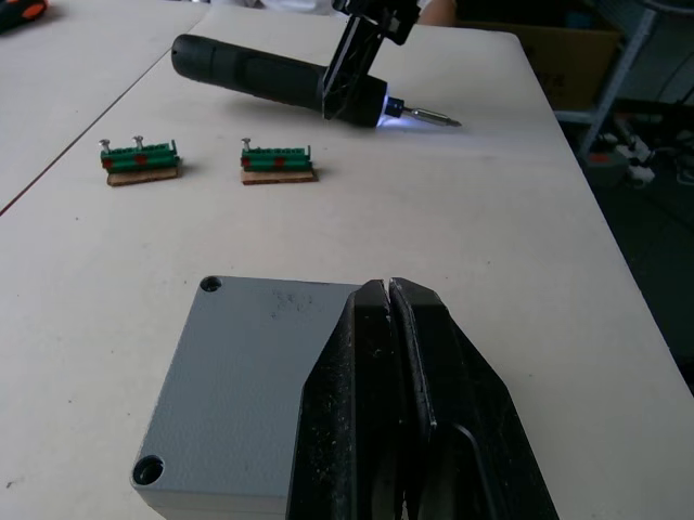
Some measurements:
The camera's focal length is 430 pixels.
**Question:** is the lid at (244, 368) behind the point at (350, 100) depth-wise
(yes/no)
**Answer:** no

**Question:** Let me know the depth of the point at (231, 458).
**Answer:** Depth: 12.0 centimeters.

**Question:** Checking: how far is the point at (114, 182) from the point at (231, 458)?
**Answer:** That's roughly 23.0 centimeters.

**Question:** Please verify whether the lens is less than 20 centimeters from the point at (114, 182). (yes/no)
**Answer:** no

